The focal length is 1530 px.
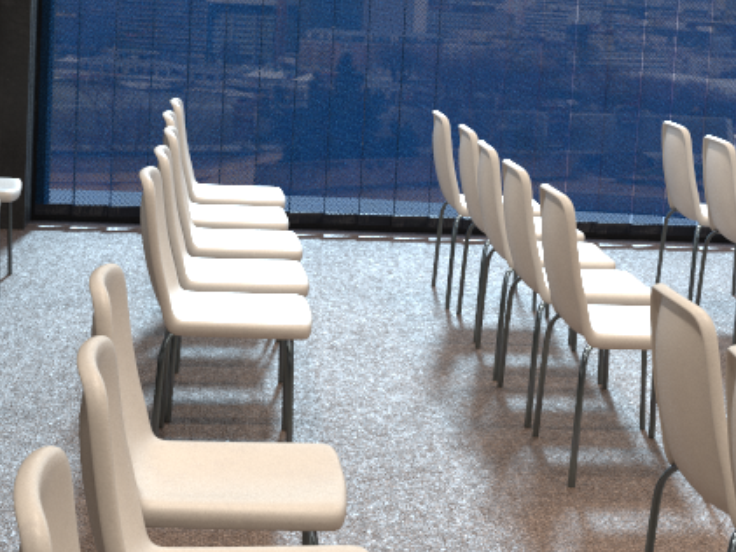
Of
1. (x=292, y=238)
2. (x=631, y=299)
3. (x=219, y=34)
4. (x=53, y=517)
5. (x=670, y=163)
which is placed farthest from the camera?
(x=219, y=34)

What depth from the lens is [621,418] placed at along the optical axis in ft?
18.3

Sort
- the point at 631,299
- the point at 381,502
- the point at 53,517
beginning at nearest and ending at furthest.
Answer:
the point at 53,517 → the point at 381,502 → the point at 631,299

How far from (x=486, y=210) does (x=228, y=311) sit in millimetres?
1472

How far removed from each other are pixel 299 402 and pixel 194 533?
1.32 meters

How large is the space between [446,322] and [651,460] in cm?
194

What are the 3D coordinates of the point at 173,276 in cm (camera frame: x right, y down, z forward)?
(-63, 0, 502)

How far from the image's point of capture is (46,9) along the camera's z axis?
858cm

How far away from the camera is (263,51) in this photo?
28.7 ft

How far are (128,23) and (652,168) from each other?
3206 mm

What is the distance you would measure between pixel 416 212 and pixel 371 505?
15.1 feet

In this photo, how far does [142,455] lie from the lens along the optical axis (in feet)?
11.2

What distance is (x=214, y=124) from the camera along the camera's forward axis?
883 cm

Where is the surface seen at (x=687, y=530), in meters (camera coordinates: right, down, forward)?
(0.93, 0.73, 4.49)

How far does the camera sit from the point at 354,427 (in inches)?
209

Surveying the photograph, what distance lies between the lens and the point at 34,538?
1858mm

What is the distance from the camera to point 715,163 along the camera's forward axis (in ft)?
22.0

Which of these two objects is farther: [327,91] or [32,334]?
[327,91]

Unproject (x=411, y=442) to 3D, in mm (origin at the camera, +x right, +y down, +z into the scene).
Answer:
(148, 547, 5168)

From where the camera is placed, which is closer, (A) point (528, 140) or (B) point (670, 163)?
(B) point (670, 163)

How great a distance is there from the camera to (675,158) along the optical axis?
7.29 metres

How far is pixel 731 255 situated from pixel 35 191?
4.06 m
